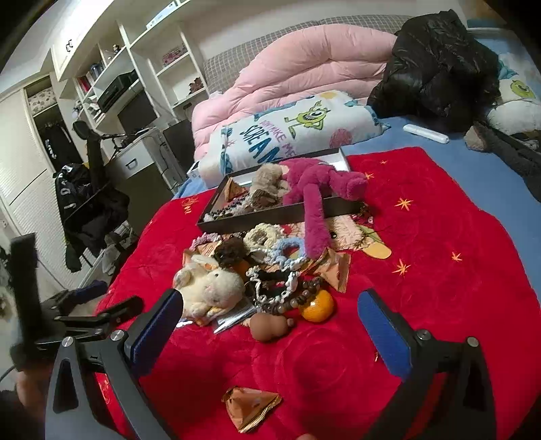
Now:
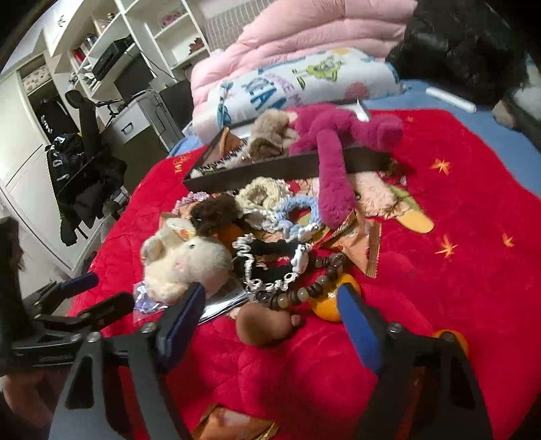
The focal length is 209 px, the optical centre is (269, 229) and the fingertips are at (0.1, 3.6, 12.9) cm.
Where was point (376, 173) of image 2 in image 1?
[350, 216]
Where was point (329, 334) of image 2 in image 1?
[314, 330]
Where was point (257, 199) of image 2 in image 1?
[259, 240]
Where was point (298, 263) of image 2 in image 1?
[290, 284]
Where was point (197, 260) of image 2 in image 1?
[222, 285]
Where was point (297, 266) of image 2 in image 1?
[290, 286]
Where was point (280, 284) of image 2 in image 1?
[278, 299]
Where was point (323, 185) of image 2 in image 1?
[307, 230]
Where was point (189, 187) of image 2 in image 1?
[202, 229]
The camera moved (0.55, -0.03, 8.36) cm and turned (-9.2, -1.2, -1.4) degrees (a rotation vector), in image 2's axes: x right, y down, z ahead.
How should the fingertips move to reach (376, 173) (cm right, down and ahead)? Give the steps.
Same point in image 1: (350, 216)
Lens distortion: too large to triangulate
Depth by eye ≈ 23.0 cm
Right of the camera ≈ 13.4 cm
Down from the camera ≈ -7.0 cm
From the fingertips = (right, down, depth) - fingertips = (13.4, -7.0, 23.0) - (0.1, 3.6, 12.9) = (13.3, -10.6, 10.1) cm
Would closing now pinch that exact spot? no
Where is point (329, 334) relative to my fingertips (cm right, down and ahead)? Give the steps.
Same point in image 1: (314, 330)
Lens distortion: significant, but it mostly cancels in the depth
Corrected for the turn = (314, 330) rotated by (9.2, 1.2, 1.4) degrees = (314, 293)
Parallax in y = 293 - 334 = -41 px
Pixels from centre = 293 - 229 = 64 px
Depth = (focal length · move down - pixels from centre · move ahead) / parallax = (209 · (-0.03) - 64 · 8.36) / (-41) = (-6.27 - 535.04) / (-41) = -541.31 / (-41) = 13.2 cm
Right of the camera ≈ 4.3 cm
Down from the camera ≈ 7.5 cm
From the fingertips = (right, down, depth) - fingertips = (4.3, 7.5, 13.2) - (0.1, 3.6, 12.9) = (4.2, 3.9, 0.3) cm
Would closing now pinch that exact spot? no
